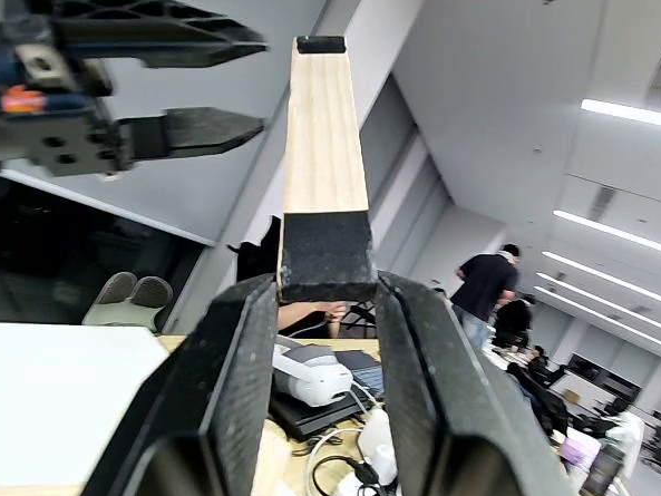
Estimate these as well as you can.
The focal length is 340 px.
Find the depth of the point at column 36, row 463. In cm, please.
32.4 centimeters

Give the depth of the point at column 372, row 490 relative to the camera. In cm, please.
49.5 centimeters

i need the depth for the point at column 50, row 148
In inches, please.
5.7 inches

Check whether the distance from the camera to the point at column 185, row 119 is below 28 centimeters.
Yes

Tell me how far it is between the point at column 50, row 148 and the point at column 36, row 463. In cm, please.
36.0 centimeters

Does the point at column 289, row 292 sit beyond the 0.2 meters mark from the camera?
No

